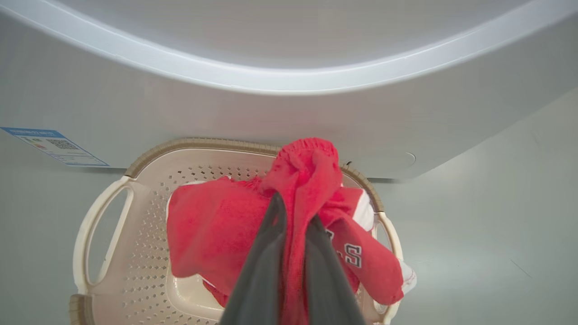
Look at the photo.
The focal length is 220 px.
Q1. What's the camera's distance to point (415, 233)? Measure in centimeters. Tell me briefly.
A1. Point (415, 233) sits 36.8 cm from the camera.

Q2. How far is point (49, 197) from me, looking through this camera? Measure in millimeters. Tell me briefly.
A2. The estimated depth of point (49, 197) from the camera is 302 mm.

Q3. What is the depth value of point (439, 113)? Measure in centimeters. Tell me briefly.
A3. Along the camera's viewing axis, point (439, 113) is 19.2 cm out.

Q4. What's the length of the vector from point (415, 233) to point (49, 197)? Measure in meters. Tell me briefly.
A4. The straight-line distance between point (415, 233) and point (49, 197) is 0.565 m.

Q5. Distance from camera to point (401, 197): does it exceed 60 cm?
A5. No.

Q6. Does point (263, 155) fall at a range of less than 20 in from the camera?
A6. Yes.

